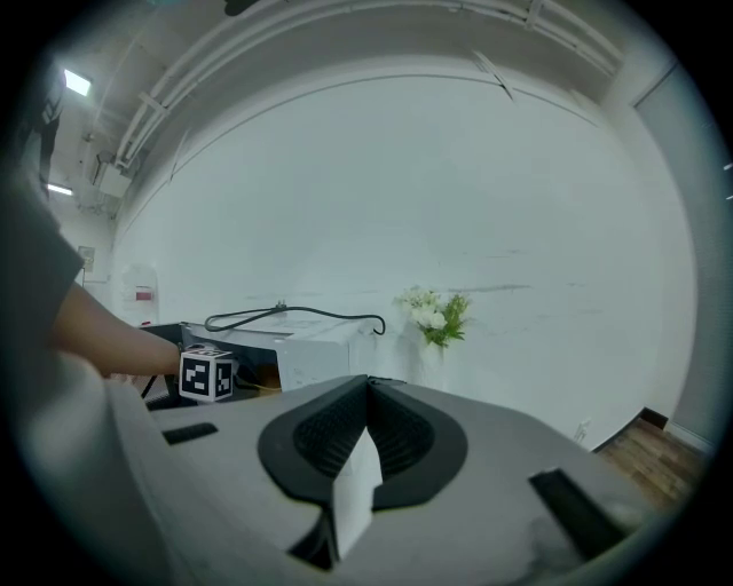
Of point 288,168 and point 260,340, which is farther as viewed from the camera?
point 288,168

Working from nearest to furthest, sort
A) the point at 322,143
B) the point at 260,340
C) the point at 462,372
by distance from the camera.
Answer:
the point at 260,340
the point at 462,372
the point at 322,143

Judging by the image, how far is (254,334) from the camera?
10.51 inches

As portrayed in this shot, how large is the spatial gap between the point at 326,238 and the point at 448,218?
16.75 inches

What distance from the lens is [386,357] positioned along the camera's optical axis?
1.786 feet

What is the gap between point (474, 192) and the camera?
0.508m

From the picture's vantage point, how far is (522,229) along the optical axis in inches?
18.68

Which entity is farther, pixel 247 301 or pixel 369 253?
pixel 247 301

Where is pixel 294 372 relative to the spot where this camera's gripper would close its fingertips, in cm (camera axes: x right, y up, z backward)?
(-9.3, -6.3, -11.2)

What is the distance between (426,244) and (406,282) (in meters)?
0.142

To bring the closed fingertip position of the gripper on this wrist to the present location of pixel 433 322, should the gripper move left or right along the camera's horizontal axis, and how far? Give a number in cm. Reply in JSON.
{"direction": "right", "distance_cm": 16.0}

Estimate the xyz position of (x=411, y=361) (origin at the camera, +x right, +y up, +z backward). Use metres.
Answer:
(0.147, -0.232, -0.529)

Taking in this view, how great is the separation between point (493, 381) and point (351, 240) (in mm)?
700

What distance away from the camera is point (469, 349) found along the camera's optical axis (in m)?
0.503

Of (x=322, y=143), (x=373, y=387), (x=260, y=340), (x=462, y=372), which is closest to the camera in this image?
(x=373, y=387)

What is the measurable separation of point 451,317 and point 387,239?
321mm

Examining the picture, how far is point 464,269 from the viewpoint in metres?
0.514

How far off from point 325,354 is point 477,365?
536 millimetres

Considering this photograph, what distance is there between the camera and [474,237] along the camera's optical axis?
50.8 centimetres

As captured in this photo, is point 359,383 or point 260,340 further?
point 260,340

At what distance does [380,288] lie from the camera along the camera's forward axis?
55.8 cm

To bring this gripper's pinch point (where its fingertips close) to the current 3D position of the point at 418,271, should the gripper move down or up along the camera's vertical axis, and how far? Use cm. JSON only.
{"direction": "up", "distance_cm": 11.1}

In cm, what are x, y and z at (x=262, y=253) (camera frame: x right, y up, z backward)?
(-43.0, 15.1, -64.9)

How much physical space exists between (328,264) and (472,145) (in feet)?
2.439

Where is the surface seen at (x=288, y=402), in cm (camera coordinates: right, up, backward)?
(-3.7, -5.3, -6.9)

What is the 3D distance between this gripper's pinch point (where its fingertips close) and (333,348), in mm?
112

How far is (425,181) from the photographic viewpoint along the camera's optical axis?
539 millimetres
